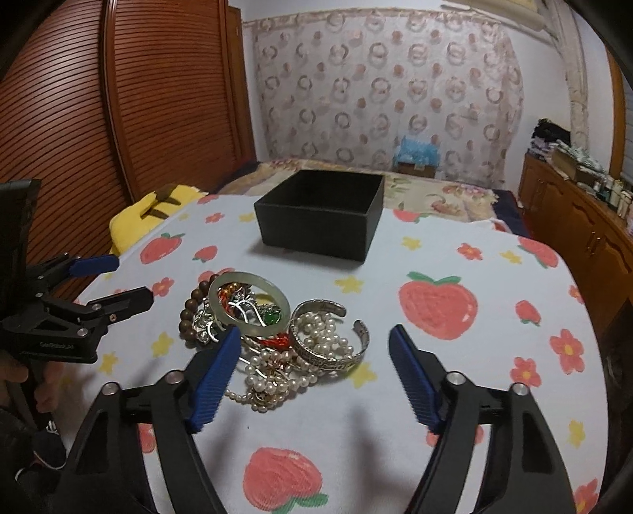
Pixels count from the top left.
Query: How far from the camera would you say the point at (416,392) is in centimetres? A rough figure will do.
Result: 8
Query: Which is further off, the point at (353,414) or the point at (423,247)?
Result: point at (423,247)
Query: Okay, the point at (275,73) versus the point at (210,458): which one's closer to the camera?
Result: point at (210,458)
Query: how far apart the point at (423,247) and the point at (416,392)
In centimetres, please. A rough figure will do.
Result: 22
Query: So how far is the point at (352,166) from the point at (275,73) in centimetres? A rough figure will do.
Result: 115
